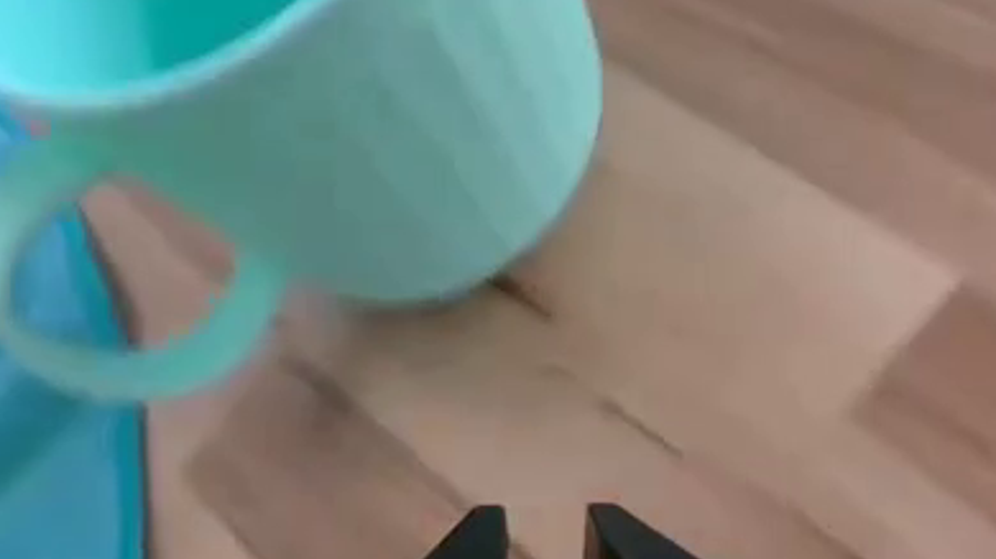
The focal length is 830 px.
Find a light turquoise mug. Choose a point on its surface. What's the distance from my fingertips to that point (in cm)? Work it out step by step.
Where the fingertips would meet: pixel (554, 540), depth ≈ 10.9 cm
Light turquoise mug: pixel (338, 85), depth ≈ 10.1 cm
Forward = object depth − fingertip depth = 10.1 − 10.9 = -0.8 cm
Right of the fingertips ≈ -2.7 cm
Down from the fingertips ≈ -5.7 cm
Total distance = √(forward² + right² + down²) = √((-0.8)² + (-2.7)² + (-5.7)²) = 6.4 cm
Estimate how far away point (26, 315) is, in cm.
20.5
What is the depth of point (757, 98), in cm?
16.9
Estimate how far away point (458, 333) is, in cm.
18.0
